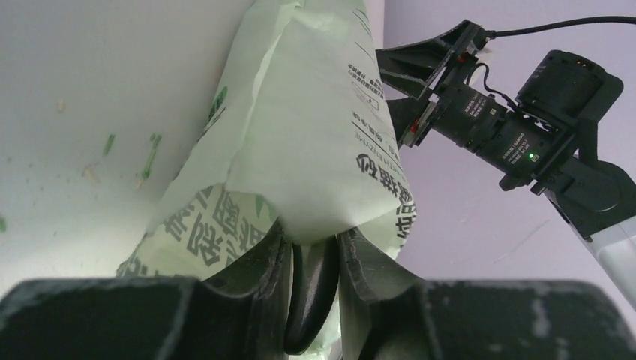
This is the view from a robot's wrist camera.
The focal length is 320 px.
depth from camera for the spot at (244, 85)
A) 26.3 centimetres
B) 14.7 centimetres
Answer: B
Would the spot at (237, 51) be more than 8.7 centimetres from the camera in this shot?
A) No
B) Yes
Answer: B
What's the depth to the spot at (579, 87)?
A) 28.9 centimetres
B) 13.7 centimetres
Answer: A
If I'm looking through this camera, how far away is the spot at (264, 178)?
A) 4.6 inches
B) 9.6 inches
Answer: A
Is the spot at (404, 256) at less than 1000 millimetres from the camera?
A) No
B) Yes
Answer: B
